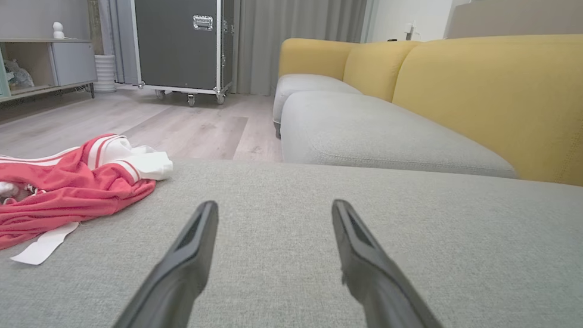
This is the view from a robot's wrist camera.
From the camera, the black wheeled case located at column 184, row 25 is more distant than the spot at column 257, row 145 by 0.61m.
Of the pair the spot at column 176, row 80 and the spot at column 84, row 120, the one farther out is the spot at column 176, row 80.
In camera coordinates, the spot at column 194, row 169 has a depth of 0.44m.
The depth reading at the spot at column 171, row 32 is 2.44m.
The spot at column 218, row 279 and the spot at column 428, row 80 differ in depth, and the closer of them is the spot at column 218, row 279.
